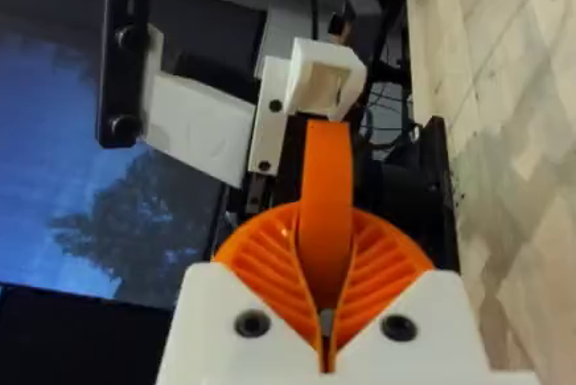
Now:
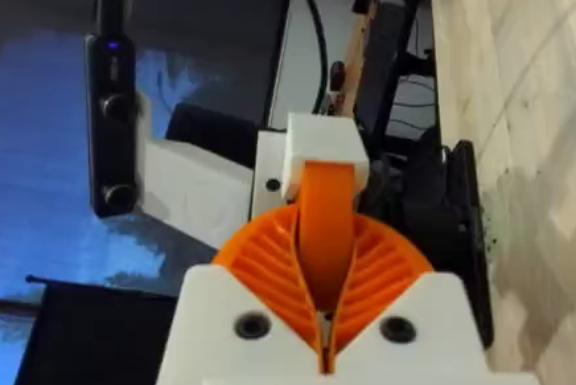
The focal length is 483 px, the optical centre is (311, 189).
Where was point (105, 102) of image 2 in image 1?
[120, 33]
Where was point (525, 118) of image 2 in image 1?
[491, 86]
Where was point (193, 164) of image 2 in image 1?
[195, 92]
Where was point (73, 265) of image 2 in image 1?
[27, 271]
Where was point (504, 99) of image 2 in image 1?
[472, 75]
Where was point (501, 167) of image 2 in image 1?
[469, 132]
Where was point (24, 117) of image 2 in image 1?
out of view
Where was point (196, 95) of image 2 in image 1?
hidden
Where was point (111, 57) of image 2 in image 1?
out of view
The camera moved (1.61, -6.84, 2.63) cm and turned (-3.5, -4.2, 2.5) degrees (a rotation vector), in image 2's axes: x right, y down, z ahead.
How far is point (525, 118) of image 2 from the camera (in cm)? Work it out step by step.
In image 1: (491, 86)
Lens distortion: small
Without the rotation = (491, 86) rotated by (3.5, 4.2, -2.5) degrees = (530, 42)
Disparity in y = 42 - 118 = -76 px
Pixels from centre = 42 - 189 = -147 px
Depth = (focal length × move down - pixels from centre × move ahead) / disparity = (483 × (-6.84) - (-147) × 2.63) / (-76) = (-3303.72 - (-386.61)) / (-76) = -2917.11 / (-76) = 38.4 cm
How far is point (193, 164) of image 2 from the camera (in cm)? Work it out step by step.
In image 1: (195, 92)
Lens distortion: small
Without the rotation = (195, 92) rotated by (3.5, 4.2, -2.5) degrees = (226, 67)
Disparity in y = 67 - 164 = -97 px
Pixels from centre = 67 - 189 = -122 px
Depth = (focal length × move down - pixels from centre × move ahead) / disparity = (483 × (-6.84) - (-122) × 2.63) / (-97) = (-3303.72 - (-320.86)) / (-97) = -2982.86 / (-97) = 30.8 cm
